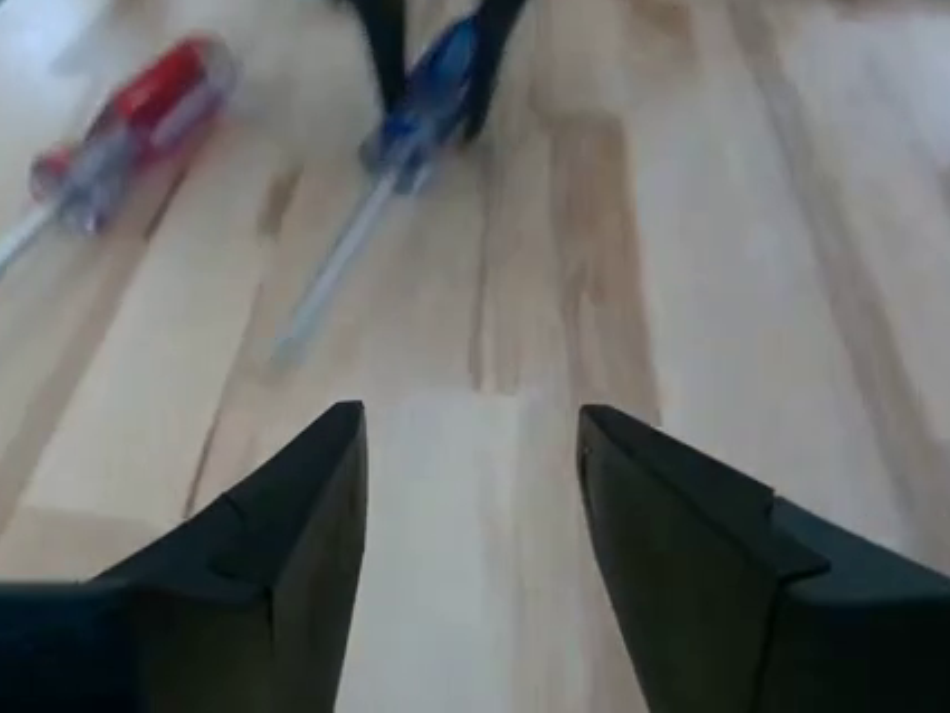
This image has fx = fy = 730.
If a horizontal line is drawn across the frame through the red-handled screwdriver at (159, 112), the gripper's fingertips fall below it.
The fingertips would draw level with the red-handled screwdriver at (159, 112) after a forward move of 19 cm.
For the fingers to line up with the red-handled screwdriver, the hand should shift 11 cm to the left.
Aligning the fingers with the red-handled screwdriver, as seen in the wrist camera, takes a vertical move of 3 cm up.
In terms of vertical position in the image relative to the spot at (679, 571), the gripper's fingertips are further up.
